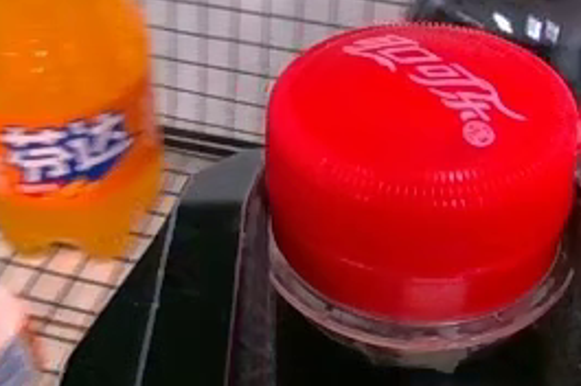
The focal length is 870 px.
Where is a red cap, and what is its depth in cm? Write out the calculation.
Position in the image: (417, 139)
Opposite edges: (267, 166), (573, 181)
Span in the image = √((573 - 267)² + (181 - 166)²) = 306 px
Actual span ≈ 2.8 cm
Distance = focal length · actual span / span in the image = 870 · 2.8 / 306 = 8.0 cm
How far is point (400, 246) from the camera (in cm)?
7.4
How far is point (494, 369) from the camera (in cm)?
8.2
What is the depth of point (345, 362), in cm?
8.2
